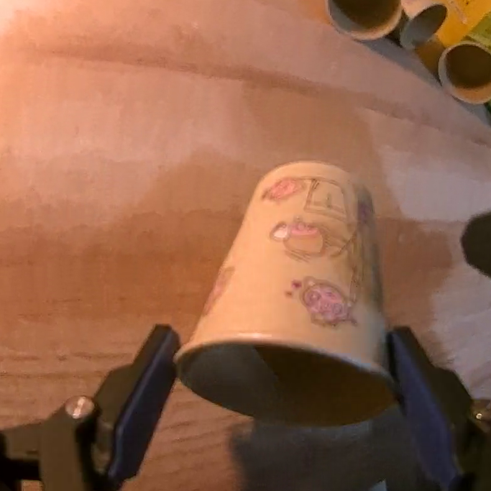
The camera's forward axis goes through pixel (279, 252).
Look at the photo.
Measured from the camera, what are the coordinates of the paper cup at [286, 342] along x right, y down, z forward? Please use millimeters.

(2, 24, 87)

